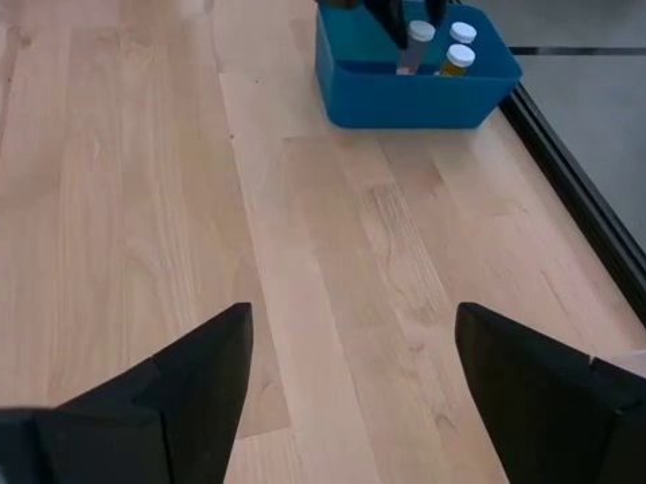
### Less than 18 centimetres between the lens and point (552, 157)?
No.

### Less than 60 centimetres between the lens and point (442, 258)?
Yes.

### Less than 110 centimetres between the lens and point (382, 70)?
Yes.

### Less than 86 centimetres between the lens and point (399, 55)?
Yes.

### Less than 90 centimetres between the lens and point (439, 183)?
Yes.

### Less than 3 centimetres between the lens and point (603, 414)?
No.

